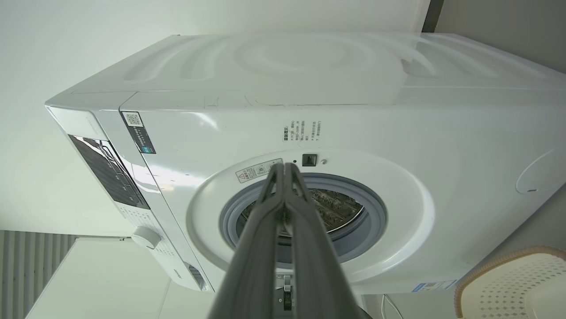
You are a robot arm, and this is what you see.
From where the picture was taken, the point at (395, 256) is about 0.517 metres away.
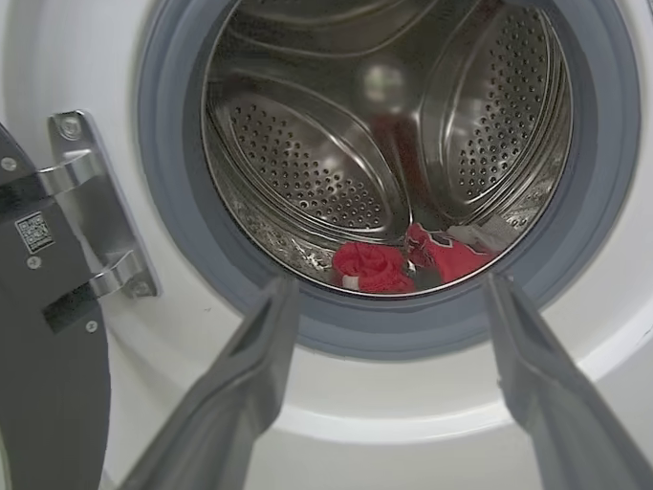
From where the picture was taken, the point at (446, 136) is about 0.705 metres away.
